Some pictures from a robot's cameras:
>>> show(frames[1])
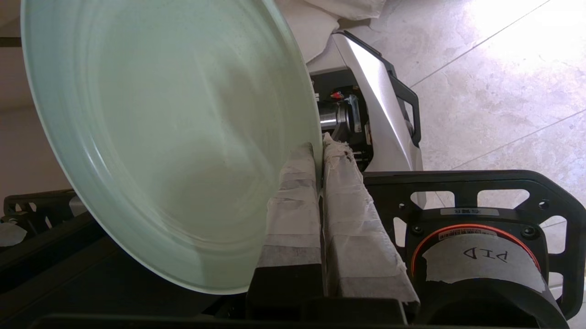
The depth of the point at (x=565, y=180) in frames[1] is 96.6 centimetres.
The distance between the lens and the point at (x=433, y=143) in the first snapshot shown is 107.2 centimetres.
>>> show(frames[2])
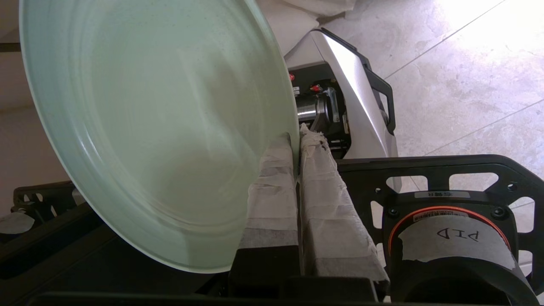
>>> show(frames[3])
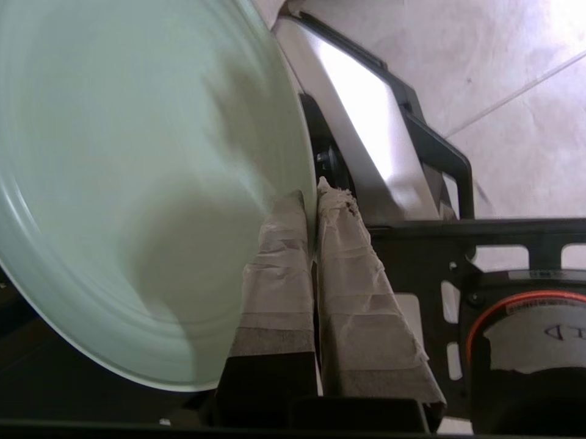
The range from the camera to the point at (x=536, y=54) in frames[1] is 86.6 centimetres.
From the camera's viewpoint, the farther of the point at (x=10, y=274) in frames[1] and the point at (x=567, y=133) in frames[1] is the point at (x=567, y=133) in frames[1].
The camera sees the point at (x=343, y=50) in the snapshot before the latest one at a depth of 81.5 centimetres.
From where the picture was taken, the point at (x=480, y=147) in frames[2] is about 99.2 centimetres away.
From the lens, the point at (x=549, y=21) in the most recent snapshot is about 57.0 centimetres away.
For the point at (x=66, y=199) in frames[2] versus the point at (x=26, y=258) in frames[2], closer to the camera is the point at (x=26, y=258) in frames[2].
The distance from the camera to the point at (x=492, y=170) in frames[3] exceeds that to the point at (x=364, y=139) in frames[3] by 19.8 centimetres.
